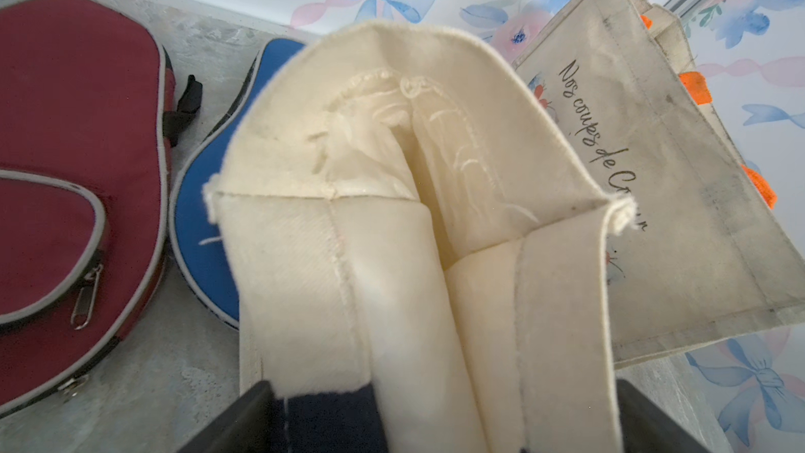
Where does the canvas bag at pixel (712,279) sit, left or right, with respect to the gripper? Right
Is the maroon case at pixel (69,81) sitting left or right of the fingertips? Left
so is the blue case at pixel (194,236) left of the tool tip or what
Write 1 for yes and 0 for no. 1
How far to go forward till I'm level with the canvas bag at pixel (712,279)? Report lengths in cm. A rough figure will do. About 13 centimetres
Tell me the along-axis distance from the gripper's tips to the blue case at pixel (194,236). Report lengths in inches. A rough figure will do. About 5 inches
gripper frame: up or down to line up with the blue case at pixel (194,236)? Down
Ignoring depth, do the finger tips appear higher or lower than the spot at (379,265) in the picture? Lower
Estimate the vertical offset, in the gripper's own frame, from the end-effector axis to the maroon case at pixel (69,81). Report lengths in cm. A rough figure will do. Up by 5 centimetres
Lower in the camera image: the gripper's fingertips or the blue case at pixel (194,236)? The gripper's fingertips
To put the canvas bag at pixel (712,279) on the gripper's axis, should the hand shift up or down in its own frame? Down
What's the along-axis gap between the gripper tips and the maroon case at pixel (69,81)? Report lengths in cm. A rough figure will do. About 18 centimetres
